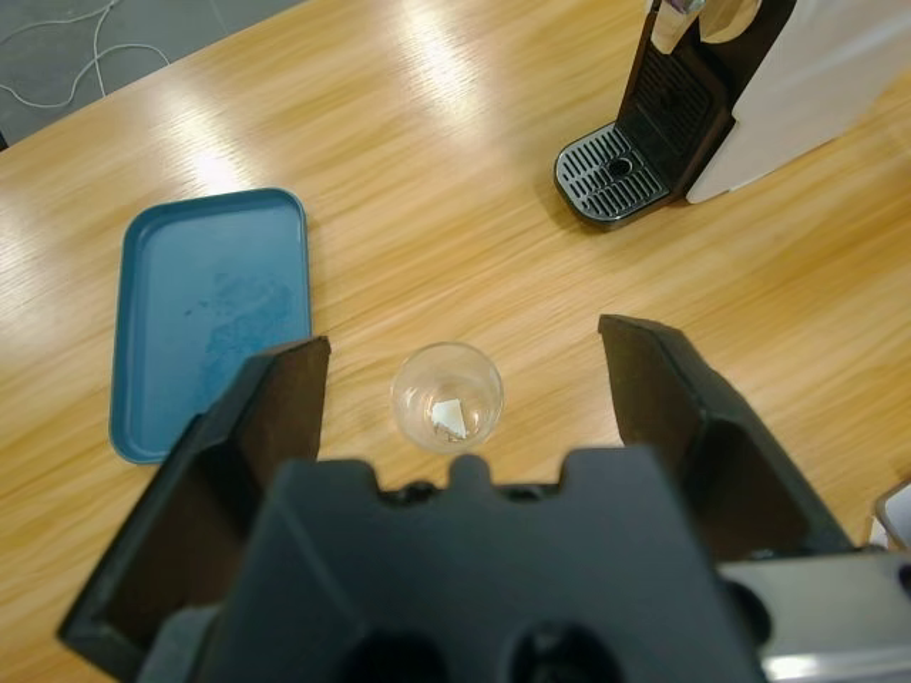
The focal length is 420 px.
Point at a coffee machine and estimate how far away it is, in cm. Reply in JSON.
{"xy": [742, 84], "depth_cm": 24.7}
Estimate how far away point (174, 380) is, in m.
0.365
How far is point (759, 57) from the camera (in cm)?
22.8
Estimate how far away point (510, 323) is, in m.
0.360
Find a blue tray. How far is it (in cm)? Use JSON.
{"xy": [214, 269], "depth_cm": 38.7}
